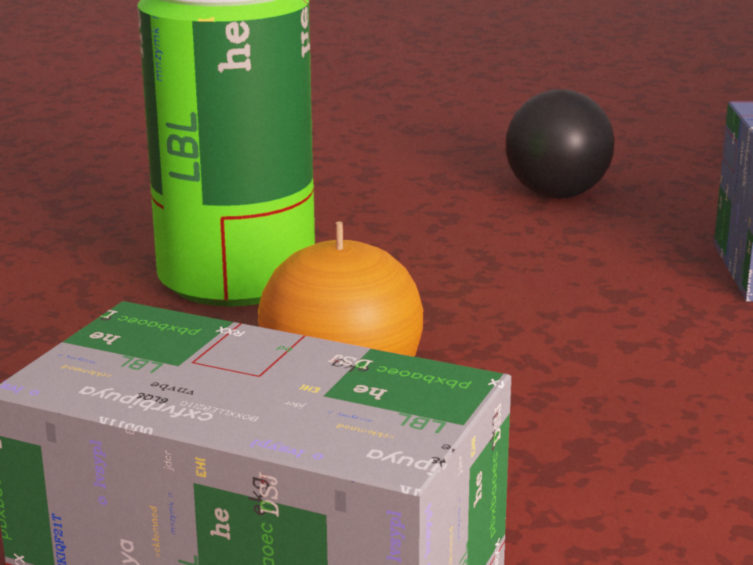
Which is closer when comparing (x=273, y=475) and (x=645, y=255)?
(x=273, y=475)

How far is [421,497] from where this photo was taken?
12.86 inches

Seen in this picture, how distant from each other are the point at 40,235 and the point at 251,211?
0.153 m

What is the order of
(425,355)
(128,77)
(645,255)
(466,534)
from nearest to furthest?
(466,534) → (425,355) → (645,255) → (128,77)

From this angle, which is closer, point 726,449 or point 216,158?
point 726,449

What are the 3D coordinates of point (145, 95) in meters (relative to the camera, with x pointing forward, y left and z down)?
(0.587, 0.098, -0.079)

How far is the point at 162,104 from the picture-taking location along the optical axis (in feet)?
1.884

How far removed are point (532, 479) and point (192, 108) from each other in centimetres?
21.1

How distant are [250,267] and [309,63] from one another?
0.298 ft

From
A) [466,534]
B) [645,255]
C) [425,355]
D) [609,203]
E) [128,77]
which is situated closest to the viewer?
[466,534]

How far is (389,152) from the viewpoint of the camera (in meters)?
0.805

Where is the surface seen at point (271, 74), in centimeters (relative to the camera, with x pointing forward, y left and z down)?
(56.7, 4.3, -8.5)

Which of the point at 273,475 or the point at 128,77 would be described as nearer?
the point at 273,475

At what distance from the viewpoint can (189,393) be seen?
0.371 meters

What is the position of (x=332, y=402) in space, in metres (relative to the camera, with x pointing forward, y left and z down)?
(0.367, 0.012, 0.032)

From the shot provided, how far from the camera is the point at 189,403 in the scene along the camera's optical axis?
0.366m

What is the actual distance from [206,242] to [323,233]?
10.8 cm

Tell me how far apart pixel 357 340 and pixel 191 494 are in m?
0.151

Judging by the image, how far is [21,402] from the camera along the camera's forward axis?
1.208 ft

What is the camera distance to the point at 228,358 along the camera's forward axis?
39.1 cm

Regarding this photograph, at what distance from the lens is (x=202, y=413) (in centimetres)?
36.1

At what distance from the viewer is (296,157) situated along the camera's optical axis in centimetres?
59.0

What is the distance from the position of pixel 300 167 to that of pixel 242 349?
210 mm
